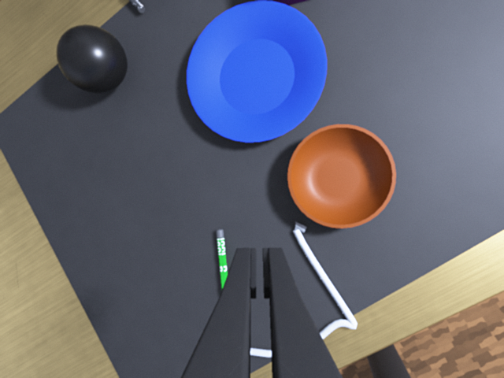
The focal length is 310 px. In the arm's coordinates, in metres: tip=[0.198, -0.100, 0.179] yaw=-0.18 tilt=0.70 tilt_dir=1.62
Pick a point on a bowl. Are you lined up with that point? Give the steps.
Bowl: at (342, 176)
Where the gripper would land if it went straight down: (292, 222)
Error right in the picture ≈ 0.050 m
Error up in the picture ≈ 0.046 m
Picture right, in the arm's axes = (cos(yaw), sin(yaw)) = (cos(-0.18), sin(-0.18)) = (0.984, -0.179)
Picture up, in the arm's axes = (-sin(yaw), cos(yaw)) = (0.179, 0.984)
Move = error right × picture right + error up × picture up = 0.050 × (0.984, -0.179) + 0.046 × (0.179, 0.984) = (0.057, 0.036) m
Target = tip + move = (0.198, -0.100) + (0.057, 0.036) = (0.255, -0.064) m
Length of the move = √(0.057² + 0.036²) = 0.067 m
Lined up (within 0.02 m)? 0.067 ≥ 0.02, so no
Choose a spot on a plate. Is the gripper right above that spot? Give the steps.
Plate: at (257, 71)
Where the gripper would land if it went straight down: (292, 222)
Error right in the picture ≈ -0.034 m
Error up in the picture ≈ 0.159 m
Picture right, in the arm's axes = (cos(yaw), sin(yaw)) = (cos(-0.18), sin(-0.18)) = (0.984, -0.179)
Picture up, in the arm's axes = (-sin(yaw), cos(yaw)) = (0.179, 0.984)
Move = error right × picture right + error up × picture up = -0.034 × (0.984, -0.179) + 0.159 × (0.179, 0.984) = (-0.005, 0.163) m
Target = tip + move = (0.198, -0.100) + (-0.005, 0.163) = (0.193, 0.063) m
Length of the move = √((-0.005)² + 0.163²) = 0.163 m
Lined up (within 0.02 m)? 0.163 ≥ 0.02, so no
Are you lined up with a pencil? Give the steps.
Pencil: at (221, 256)
Where the gripper would land if it went straight down: (292, 222)
Error right in the picture ≈ -0.075 m
Error up in the picture ≈ -0.035 m
Picture right, in the arm's axes = (cos(yaw), sin(yaw)) = (cos(-0.18), sin(-0.18)) = (0.984, -0.179)
Picture up, in the arm's axes = (-sin(yaw), cos(yaw)) = (0.179, 0.984)
Move = error right × picture right + error up × picture up = -0.075 × (0.984, -0.179) + (-0.035) × (0.179, 0.984) = (-0.080, -0.021) m
Target = tip + move = (0.198, -0.100) + (-0.080, -0.021) = (0.118, -0.121) m
Length of the move = √((-0.080)² + (-0.021)²) = 0.083 m
Lined up (within 0.02 m)? 0.083 ≥ 0.02, so no
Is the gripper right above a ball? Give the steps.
Ball: at (91, 58)
Where the gripper would land if it went straight down: (292, 222)
Error right in the picture ≈ -0.189 m
Error up in the picture ≈ 0.165 m
Picture right, in the arm's axes = (cos(yaw), sin(yaw)) = (cos(-0.18), sin(-0.18)) = (0.984, -0.179)
Picture up, in the arm's axes = (-sin(yaw), cos(yaw)) = (0.179, 0.984)
Move = error right × picture right + error up × picture up = -0.189 × (0.984, -0.179) + 0.165 × (0.179, 0.984) = (-0.156, 0.196) m
Target = tip + move = (0.198, -0.100) + (-0.156, 0.196) = (0.042, 0.096) m
Length of the move = √((-0.156)² + 0.196²) = 0.251 m
Lined up (within 0.02 m)? 0.251 ≥ 0.02, so no
